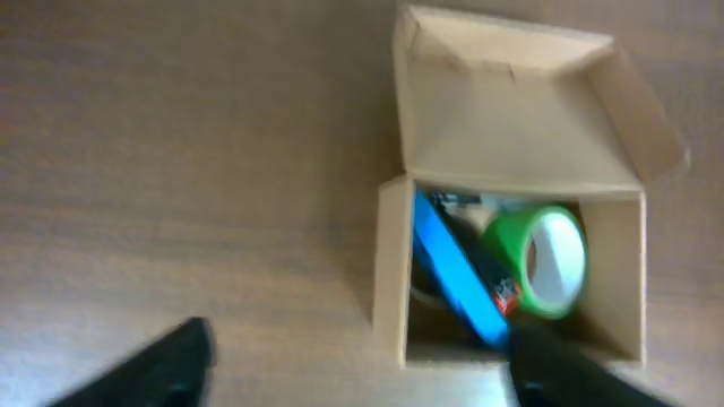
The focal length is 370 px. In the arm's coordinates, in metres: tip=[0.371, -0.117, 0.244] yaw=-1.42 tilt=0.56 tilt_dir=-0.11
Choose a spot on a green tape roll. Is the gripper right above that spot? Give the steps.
Green tape roll: at (544, 247)
Going straight down, the gripper lands at: (319, 262)
Offset right in the picture ≈ 0.216 m
Offset up in the picture ≈ 0.016 m
Picture right, in the arm's axes = (cos(yaw), sin(yaw)) = (cos(-1.42), sin(-1.42)) = (0.150, -0.989)
Picture up, in the arm's axes = (-sin(yaw), cos(yaw)) = (0.989, 0.150)
Move = offset right × picture right + offset up × picture up = 0.216 × (0.150, -0.989) + 0.016 × (0.989, 0.150) = (0.048, -0.211) m
Target = tip + move = (0.371, -0.117) + (0.048, -0.211) = (0.419, -0.328) m
Length of the move = √(0.048² + (-0.211)²) = 0.216 m
Lined up (within 0.02 m)? 0.216 ≥ 0.02, so no
